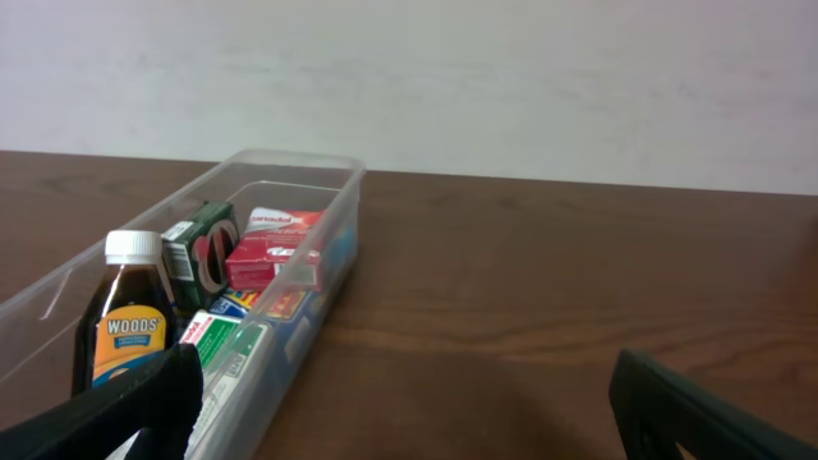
gap fingertips the red box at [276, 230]: 0.269m.
